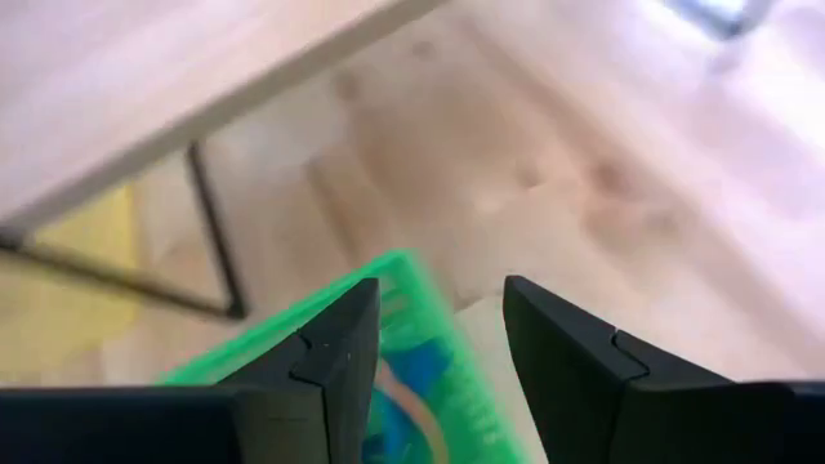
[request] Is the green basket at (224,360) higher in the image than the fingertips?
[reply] no
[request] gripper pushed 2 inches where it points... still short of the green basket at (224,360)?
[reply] yes
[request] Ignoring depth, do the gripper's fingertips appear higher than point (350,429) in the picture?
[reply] yes
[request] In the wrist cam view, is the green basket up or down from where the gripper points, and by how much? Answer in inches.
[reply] 2.9 inches down
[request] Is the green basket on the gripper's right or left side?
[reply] left
